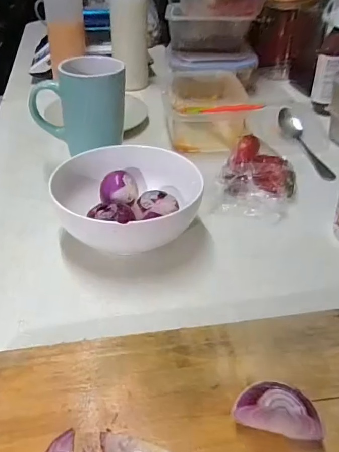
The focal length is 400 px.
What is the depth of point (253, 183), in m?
0.52
